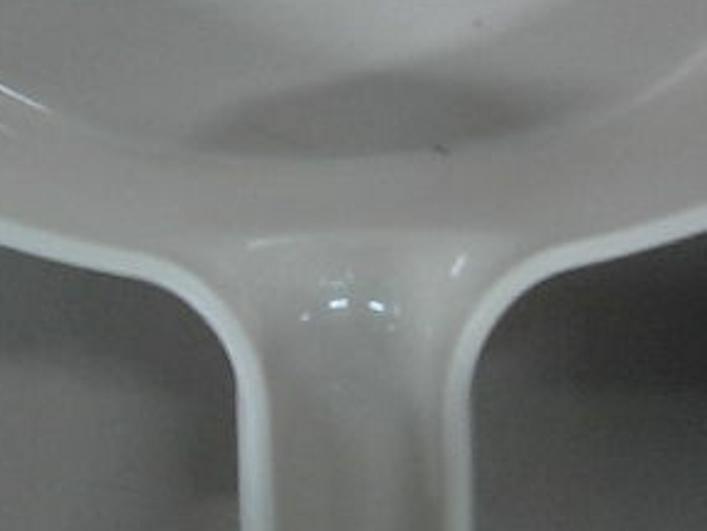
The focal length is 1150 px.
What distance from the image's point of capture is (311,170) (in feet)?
0.671

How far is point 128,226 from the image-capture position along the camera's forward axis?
0.165 metres

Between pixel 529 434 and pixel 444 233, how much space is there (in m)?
0.085

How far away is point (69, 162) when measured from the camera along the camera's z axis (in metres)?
0.197

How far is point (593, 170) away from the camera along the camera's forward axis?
195 millimetres

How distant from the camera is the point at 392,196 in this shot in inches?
7.35

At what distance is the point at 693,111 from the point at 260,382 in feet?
0.320

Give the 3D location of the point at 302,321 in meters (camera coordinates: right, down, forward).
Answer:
(-0.007, 0.008, 0.157)

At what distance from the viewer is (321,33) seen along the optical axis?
20.6cm

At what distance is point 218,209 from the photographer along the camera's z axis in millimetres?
178

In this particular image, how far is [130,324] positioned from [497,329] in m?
0.073

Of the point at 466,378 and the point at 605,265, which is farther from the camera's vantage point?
the point at 605,265

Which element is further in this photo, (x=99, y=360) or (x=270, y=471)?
(x=99, y=360)

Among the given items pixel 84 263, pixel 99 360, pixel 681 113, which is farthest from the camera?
pixel 99 360

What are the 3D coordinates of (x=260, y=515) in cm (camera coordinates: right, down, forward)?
(-1.2, 3.3, 15.0)

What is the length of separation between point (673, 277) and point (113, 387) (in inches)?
4.43

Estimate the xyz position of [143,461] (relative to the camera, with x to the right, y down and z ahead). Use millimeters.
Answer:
(-43, 40, 230)

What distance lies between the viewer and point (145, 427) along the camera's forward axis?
229 mm

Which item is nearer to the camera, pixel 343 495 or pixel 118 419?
pixel 343 495

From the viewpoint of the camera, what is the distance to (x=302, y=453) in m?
0.153

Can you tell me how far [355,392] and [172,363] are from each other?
80 mm

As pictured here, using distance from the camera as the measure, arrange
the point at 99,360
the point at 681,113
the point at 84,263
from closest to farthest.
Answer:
1. the point at 84,263
2. the point at 681,113
3. the point at 99,360

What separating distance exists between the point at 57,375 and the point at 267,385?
0.088 meters
